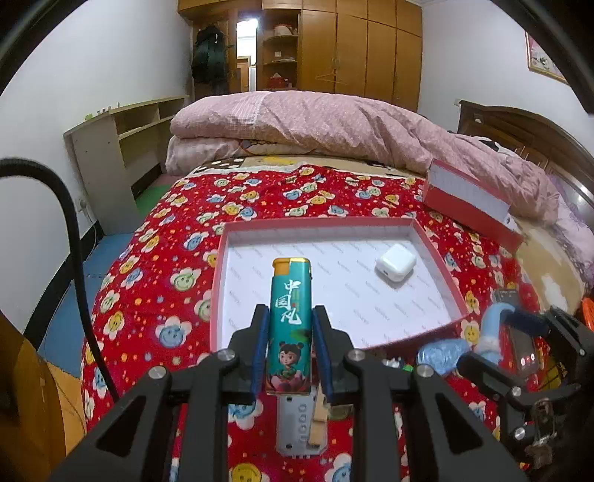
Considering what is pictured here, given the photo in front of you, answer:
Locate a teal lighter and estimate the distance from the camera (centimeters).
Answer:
[290, 326], 11.4 centimeters

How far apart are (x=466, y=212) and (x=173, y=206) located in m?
0.609

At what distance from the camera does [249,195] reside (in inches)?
16.80

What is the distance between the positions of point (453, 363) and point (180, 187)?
59.9 centimetres

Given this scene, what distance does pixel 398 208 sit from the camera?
435 mm

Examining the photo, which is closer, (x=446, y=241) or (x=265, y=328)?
(x=265, y=328)

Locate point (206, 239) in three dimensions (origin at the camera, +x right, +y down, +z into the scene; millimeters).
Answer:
(-117, -20, 315)

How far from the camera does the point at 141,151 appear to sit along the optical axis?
1470mm

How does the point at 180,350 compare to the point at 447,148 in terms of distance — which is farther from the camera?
the point at 447,148

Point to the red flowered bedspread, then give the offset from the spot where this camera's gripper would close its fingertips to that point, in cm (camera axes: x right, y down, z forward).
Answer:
(156, 260), offset (-18.2, -2.6, 15.0)

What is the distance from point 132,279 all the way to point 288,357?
10.08 inches

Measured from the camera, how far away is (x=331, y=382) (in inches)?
2.73

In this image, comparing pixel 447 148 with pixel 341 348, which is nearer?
pixel 341 348

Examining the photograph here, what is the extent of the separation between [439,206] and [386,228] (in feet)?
0.675

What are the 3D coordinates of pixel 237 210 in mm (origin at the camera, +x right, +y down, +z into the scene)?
(-90, -78, 397)

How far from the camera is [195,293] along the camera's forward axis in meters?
0.244

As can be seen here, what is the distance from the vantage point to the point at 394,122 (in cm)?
65.9

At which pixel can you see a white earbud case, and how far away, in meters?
[395,262], 0.262 meters

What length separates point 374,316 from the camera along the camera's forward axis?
23.3 centimetres

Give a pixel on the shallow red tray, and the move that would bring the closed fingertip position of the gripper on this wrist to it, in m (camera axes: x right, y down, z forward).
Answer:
[219,282], offset (-0.073, -0.004, 0.108)

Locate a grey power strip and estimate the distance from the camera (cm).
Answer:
(297, 426), 15.1 cm

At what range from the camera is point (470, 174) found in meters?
0.572
